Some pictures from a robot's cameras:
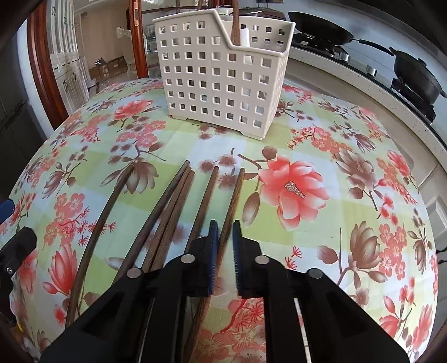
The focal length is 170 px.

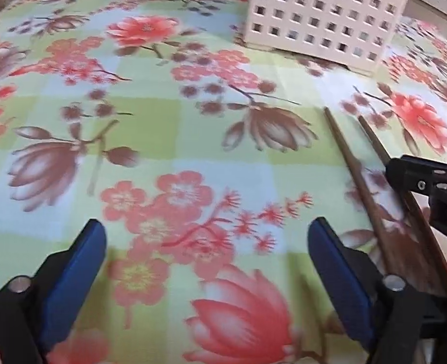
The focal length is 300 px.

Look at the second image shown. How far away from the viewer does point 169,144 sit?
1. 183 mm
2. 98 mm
1
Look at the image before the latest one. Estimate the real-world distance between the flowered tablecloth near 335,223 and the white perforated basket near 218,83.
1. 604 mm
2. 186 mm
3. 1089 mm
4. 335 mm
2
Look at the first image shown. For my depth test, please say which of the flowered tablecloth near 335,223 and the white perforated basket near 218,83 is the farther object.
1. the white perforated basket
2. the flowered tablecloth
1
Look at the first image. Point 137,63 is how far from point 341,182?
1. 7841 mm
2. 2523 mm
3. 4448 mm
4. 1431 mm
4
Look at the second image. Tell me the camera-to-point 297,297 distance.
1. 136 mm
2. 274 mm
1
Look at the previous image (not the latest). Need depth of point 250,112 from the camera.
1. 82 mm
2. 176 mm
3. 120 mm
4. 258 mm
2
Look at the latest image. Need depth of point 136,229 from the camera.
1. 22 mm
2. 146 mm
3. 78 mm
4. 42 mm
2
